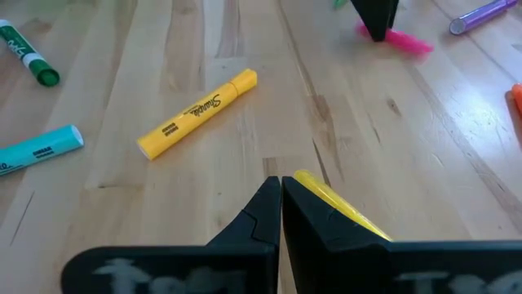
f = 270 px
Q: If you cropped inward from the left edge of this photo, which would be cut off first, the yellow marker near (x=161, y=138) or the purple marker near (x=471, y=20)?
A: the yellow marker
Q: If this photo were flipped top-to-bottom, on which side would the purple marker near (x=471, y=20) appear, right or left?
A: right
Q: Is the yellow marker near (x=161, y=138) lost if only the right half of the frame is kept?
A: yes
